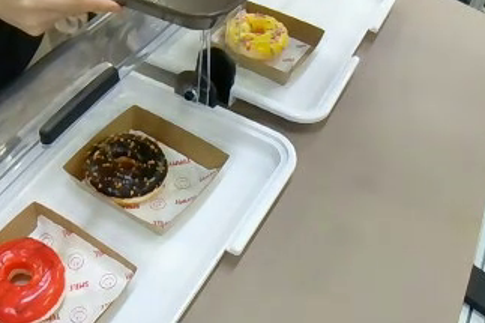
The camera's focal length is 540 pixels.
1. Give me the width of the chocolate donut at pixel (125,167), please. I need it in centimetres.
The chocolate donut at pixel (125,167): about 9.6 centimetres.
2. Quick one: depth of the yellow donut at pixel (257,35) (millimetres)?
Estimated at 766 millimetres.
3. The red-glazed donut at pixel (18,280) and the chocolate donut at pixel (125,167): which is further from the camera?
It's the chocolate donut.
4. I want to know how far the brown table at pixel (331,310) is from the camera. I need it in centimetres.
Somewhere near 55.1 centimetres.
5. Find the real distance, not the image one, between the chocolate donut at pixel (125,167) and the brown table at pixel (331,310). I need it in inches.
They're about 10.7 inches apart.
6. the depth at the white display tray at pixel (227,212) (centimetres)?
Looks like 59.9 centimetres.
